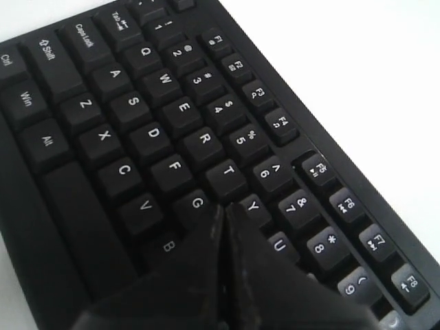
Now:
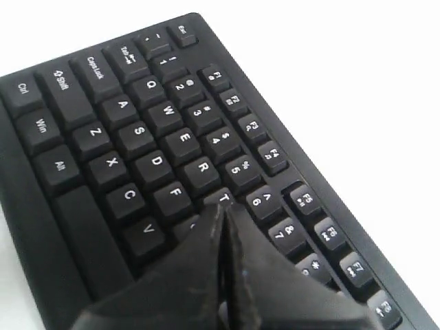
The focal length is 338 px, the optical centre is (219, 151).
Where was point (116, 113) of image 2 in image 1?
[108, 83]
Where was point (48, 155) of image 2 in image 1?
[34, 130]
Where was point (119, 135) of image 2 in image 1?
[111, 107]
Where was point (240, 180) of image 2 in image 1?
[245, 151]
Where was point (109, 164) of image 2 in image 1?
[101, 138]
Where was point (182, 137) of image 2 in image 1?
[181, 107]
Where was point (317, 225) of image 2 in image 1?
[333, 196]
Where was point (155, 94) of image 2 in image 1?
[150, 62]
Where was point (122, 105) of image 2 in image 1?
[114, 74]
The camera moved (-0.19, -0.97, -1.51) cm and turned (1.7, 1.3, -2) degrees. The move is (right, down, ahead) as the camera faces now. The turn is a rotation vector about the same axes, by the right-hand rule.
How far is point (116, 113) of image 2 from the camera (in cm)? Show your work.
Match in image 1: (108, 83)
Lens distortion: small
Without the rotation = (108, 83) rotated by (-1.7, -1.3, 2) degrees = (102, 89)
Parallax in y = 89 - 113 = -24 px
Pixels from centre = 89 - 151 = -62 px
Depth = (focal length × move down - pixels from centre × move ahead) / parallax = (338 × (-0.97) - (-62) × (-1.51)) / (-24) = (-327.86 - 93.62) / (-24) = -421.48 / (-24) = 17.6 cm
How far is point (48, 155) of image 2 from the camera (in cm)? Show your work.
Match in image 1: (34, 130)
Lens distortion: small
Without the rotation = (34, 130) rotated by (-1.7, -1.3, 2) degrees = (25, 133)
Parallax in x = 25 - 48 = -23 px
Pixels from centre = 25 - 219 = -194 px
Depth = (focal length × move right - pixels from centre × move ahead) / parallax = (338 × (-0.19) - (-194) × (-1.51)) / (-23) = (-64.22 - 292.94) / (-23) = -357.16 / (-23) = 15.5 cm
